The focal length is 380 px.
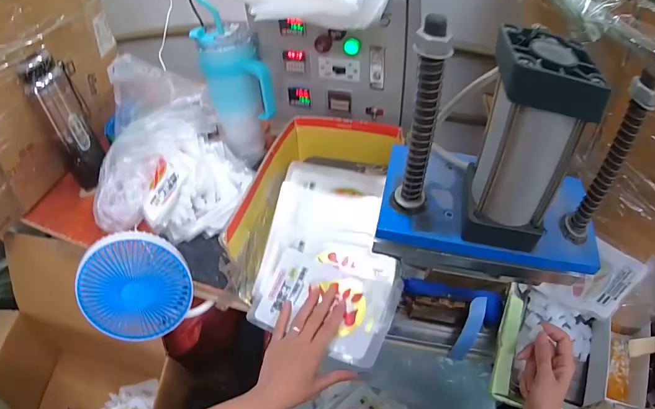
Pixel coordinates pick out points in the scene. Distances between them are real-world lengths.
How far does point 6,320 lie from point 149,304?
26.58 inches

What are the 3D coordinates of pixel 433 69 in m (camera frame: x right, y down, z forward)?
(0.078, -0.093, 0.251)

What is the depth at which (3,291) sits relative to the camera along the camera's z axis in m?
0.976

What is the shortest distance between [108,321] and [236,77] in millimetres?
455

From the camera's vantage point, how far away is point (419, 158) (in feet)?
1.030

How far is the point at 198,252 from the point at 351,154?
327 mm

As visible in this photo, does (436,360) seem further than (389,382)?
No

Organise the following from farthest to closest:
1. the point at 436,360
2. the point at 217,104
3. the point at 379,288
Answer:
the point at 217,104 → the point at 436,360 → the point at 379,288

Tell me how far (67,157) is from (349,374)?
679 millimetres

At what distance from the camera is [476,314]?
18.30 inches

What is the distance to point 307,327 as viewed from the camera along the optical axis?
48.6cm

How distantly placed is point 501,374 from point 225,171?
56.1 cm

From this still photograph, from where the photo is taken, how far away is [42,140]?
630mm

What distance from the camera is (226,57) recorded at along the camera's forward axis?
0.594 metres

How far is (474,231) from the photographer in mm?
322

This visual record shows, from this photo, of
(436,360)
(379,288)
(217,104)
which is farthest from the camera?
(217,104)

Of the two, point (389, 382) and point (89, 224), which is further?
point (389, 382)

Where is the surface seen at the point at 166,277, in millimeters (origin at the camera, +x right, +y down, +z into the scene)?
(-218, 104, 483)

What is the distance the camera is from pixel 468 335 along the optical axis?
478mm

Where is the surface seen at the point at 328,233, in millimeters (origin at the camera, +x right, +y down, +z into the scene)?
(2, 44, 577)

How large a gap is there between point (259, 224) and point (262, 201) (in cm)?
4.0

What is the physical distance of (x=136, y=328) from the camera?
18.73 inches

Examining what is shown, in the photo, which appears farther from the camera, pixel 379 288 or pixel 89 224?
pixel 89 224
